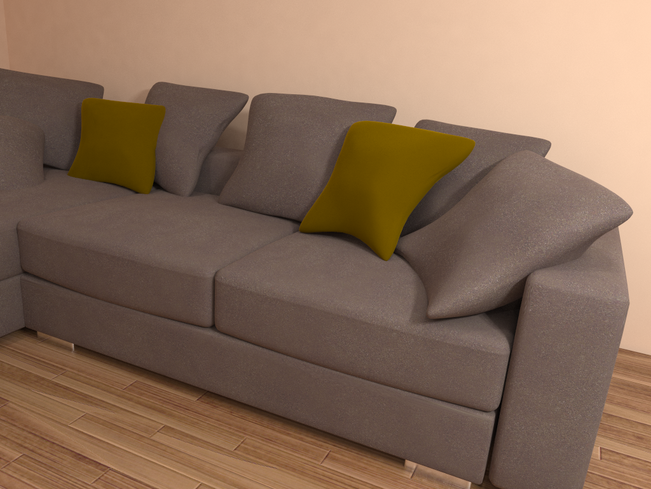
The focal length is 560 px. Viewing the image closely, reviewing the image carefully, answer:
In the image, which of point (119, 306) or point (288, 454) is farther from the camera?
point (119, 306)

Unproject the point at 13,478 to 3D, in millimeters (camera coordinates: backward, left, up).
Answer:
(-1718, 950, -712)

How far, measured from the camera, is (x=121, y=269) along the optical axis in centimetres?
215

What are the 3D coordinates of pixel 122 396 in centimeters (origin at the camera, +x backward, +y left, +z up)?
(-216, 78, -58)

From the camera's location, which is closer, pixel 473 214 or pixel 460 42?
pixel 473 214

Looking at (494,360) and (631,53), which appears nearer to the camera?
(494,360)

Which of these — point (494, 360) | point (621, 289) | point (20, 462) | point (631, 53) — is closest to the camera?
point (621, 289)

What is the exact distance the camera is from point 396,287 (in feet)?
6.23

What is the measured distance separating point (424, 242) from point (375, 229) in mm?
211

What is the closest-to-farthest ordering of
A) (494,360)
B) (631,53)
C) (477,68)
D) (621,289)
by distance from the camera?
1. (621,289)
2. (494,360)
3. (631,53)
4. (477,68)

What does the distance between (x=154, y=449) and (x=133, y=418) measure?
0.66 ft

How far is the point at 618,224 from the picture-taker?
60.6 inches

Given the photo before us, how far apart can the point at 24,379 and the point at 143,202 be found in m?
0.93

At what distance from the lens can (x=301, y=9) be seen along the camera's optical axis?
312 cm

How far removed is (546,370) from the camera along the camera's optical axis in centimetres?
157

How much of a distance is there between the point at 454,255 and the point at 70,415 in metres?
1.47

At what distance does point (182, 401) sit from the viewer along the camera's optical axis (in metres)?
2.16

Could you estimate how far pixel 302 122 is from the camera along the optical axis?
8.58 feet

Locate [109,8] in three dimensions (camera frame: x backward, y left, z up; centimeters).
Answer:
(-366, 141, 153)

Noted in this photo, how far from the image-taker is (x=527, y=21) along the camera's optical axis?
267cm

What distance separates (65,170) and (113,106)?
1.70 feet

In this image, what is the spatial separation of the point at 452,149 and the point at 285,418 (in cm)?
118

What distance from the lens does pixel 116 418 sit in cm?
203
